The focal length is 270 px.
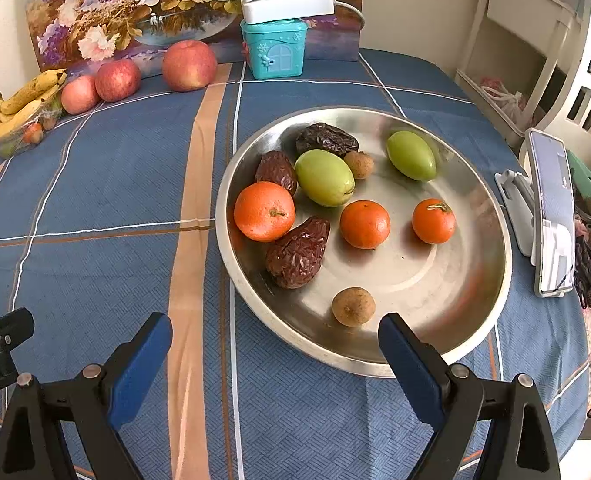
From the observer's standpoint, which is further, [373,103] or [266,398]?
[373,103]

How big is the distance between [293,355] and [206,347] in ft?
0.183

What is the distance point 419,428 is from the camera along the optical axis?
0.420 feet

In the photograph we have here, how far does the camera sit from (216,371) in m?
0.146

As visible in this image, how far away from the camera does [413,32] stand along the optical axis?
0.367 metres

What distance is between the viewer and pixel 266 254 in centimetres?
16.5

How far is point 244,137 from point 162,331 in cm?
20.1

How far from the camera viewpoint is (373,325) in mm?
165

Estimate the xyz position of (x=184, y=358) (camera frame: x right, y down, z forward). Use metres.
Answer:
(-0.070, 0.076, 0.148)

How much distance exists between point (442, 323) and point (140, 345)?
182 mm

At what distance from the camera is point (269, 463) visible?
0.118m

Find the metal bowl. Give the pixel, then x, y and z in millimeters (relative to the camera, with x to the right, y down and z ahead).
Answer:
(488, 221), at (167, -16, 186)

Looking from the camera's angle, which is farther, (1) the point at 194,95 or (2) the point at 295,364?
(1) the point at 194,95

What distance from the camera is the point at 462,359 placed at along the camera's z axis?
0.152 metres

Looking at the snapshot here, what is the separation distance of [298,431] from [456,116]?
408 millimetres

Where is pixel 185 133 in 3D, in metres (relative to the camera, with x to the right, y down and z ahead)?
(-0.112, -0.112, 0.244)

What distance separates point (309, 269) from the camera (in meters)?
0.160
